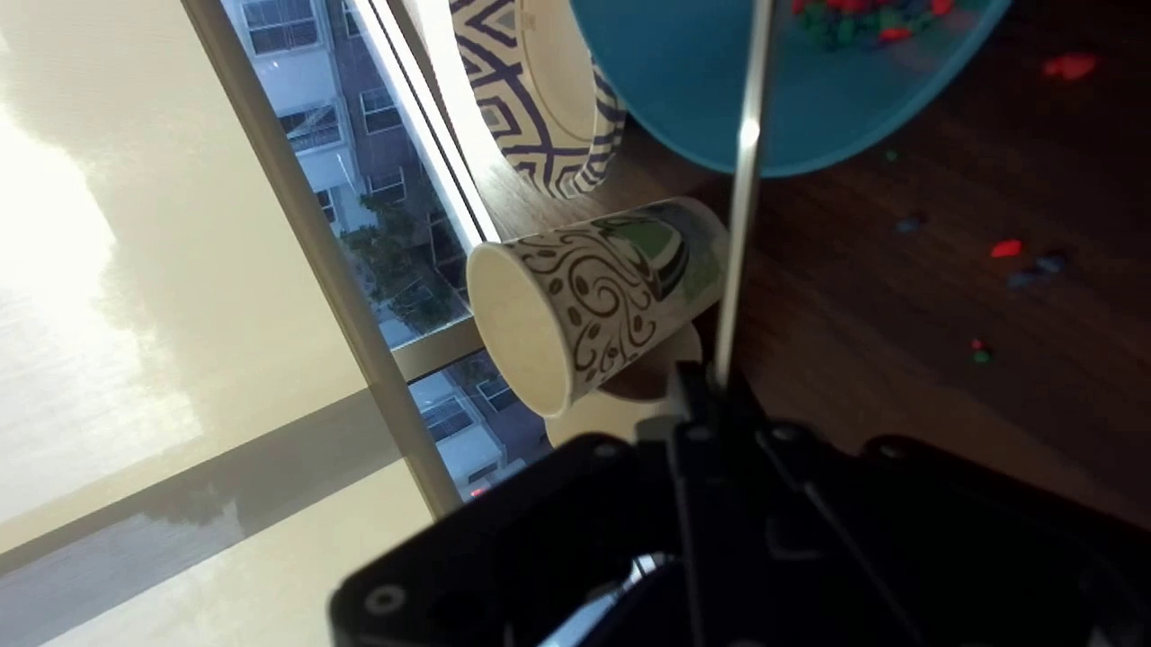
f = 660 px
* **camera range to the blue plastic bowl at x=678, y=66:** 25 centimetres
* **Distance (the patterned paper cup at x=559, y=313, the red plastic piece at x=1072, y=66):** 18 centimetres
